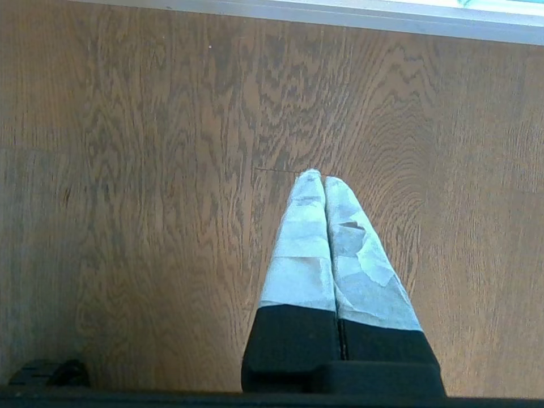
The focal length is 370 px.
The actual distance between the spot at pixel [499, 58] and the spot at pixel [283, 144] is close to 0.342 m.
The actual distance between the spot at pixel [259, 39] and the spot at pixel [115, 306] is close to 0.453 m.
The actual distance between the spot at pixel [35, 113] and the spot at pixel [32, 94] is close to 0.028 m.
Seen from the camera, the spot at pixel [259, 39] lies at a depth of 0.527 m.
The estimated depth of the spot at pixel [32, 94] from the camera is 0.541 m.
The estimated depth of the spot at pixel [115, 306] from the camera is 0.563 m.
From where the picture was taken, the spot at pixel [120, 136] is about 0.543 m away.
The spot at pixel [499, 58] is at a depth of 0.518 m.
